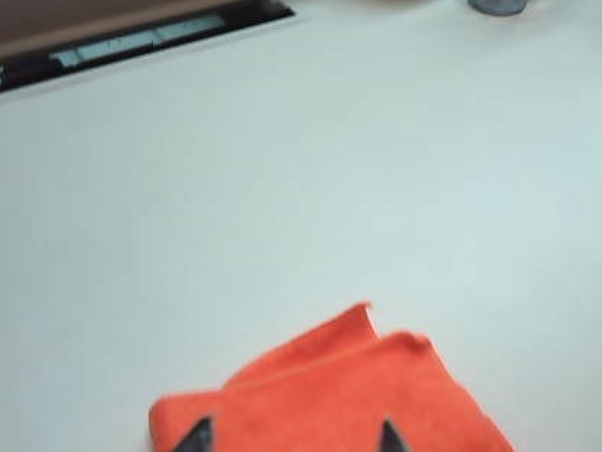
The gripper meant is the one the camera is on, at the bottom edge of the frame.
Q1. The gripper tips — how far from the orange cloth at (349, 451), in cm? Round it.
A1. 25

